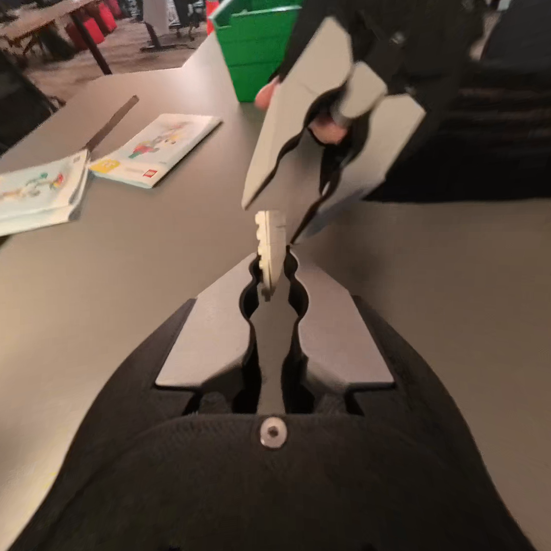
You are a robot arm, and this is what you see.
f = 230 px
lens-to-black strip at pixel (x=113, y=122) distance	41 cm
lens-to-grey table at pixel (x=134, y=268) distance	23 cm
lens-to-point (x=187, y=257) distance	23 cm
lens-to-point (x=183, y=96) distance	44 cm
